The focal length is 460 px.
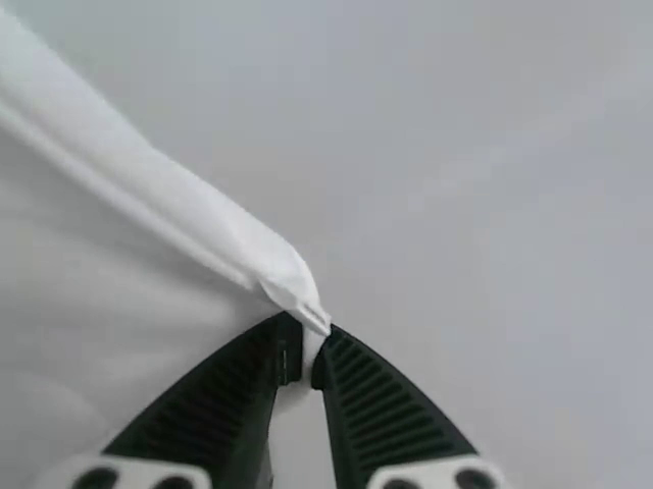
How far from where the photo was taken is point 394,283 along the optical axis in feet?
1.22

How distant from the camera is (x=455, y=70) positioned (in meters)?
0.36

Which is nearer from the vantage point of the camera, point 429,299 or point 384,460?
point 384,460

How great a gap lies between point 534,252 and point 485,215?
0.150ft

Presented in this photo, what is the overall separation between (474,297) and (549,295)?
0.05 m

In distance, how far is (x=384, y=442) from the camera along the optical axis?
77 mm

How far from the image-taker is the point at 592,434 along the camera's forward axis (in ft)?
1.05

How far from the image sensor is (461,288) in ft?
1.17

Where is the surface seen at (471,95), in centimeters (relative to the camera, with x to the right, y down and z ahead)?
(10.7, -11.8, 36.4)

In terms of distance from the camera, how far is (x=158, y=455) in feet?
0.23

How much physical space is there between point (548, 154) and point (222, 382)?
0.34 m

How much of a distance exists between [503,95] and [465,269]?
140mm

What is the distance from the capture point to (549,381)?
0.33 m

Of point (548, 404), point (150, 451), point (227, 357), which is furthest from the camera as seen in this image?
point (548, 404)

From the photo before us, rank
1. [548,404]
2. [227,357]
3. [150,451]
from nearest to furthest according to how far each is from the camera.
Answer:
[150,451]
[227,357]
[548,404]

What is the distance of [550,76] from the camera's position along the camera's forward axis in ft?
1.15

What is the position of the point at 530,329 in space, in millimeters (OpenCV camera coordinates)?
(142, 62, 338)

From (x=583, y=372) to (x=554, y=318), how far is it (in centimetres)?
4.1

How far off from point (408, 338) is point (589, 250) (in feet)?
0.49

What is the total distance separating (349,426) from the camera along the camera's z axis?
3.15 inches

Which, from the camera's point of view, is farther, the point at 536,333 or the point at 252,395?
the point at 536,333

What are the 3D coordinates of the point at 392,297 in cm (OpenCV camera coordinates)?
(4.5, 4.2, 36.8)

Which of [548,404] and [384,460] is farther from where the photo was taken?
[548,404]
